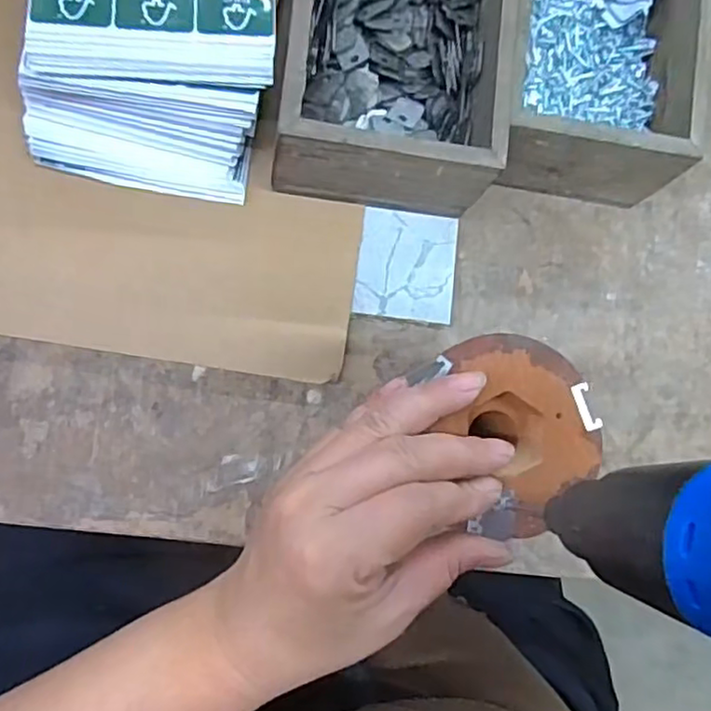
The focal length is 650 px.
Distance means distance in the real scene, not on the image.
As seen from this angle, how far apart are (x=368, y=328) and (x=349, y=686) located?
0.18 metres

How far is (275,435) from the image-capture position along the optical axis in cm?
33.8

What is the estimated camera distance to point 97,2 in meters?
0.28

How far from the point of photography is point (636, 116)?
1.180ft

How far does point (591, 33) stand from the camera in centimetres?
37.8

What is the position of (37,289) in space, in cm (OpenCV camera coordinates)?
(-16.2, -3.2, 32.7)

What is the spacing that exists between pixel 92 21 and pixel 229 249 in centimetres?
11.3

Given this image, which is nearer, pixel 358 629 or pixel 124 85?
pixel 358 629

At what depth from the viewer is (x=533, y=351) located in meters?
0.26

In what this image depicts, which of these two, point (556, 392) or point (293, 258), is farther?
point (293, 258)

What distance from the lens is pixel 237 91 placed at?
0.30 meters

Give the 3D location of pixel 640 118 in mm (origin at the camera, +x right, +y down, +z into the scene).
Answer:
(149, -123, 360)

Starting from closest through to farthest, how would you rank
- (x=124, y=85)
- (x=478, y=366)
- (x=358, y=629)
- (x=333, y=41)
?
(x=358, y=629) < (x=478, y=366) < (x=124, y=85) < (x=333, y=41)

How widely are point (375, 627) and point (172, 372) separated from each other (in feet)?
0.56

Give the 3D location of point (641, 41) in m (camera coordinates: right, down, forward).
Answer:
(0.156, -0.170, 0.378)

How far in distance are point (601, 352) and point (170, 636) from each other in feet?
0.88

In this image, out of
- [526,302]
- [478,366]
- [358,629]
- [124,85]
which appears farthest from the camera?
[526,302]

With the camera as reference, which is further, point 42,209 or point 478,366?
point 42,209

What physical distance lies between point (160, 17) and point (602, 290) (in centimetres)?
26.2

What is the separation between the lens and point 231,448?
0.33m

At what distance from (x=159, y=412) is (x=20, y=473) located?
0.243 ft

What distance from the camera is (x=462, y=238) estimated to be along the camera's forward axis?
0.37 meters

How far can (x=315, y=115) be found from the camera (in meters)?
0.32
